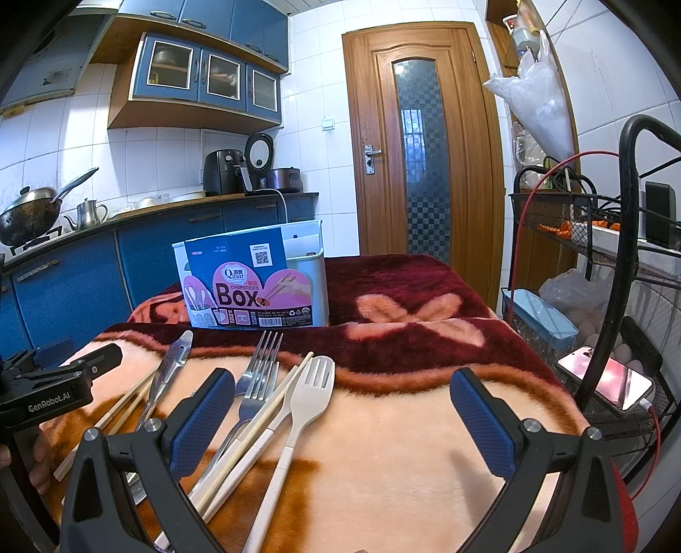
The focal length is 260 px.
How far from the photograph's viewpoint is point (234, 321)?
0.936 ft

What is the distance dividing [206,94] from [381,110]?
96.2 cm

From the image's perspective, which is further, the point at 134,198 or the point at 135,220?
the point at 134,198

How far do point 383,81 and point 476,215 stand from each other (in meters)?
0.962

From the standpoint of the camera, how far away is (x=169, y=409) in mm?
161

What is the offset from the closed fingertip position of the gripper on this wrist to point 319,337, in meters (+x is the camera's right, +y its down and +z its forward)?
(-0.023, 0.006, 0.131)

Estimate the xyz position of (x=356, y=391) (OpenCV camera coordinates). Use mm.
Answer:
(11, 70, 182)

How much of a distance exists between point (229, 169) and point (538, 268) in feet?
4.754

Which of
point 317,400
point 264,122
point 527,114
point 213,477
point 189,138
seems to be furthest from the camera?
point 264,122

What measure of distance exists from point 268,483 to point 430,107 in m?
1.622

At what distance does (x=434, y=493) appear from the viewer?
97mm

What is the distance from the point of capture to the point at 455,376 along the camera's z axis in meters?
0.103

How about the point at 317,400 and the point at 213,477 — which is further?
the point at 317,400

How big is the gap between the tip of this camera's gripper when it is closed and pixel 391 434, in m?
0.058

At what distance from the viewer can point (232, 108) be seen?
3.453ft

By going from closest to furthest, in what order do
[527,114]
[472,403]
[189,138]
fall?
[472,403]
[527,114]
[189,138]

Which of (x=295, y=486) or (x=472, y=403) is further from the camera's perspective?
(x=295, y=486)

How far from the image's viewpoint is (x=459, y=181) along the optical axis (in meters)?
1.229

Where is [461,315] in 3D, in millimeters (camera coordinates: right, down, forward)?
(150, 26, 301)

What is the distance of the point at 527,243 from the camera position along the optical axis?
0.866 meters

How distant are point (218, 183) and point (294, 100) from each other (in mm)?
855

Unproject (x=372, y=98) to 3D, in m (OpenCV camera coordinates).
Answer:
(0.183, -1.152, 1.203)

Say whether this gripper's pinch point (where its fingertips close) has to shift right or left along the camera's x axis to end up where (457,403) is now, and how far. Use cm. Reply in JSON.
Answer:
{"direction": "right", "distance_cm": 4.9}

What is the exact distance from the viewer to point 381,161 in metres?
1.342

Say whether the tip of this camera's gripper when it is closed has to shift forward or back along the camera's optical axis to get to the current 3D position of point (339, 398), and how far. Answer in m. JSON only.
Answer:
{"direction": "forward", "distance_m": 0.047}

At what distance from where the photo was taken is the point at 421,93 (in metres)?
1.098

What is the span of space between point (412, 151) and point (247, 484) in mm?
1535
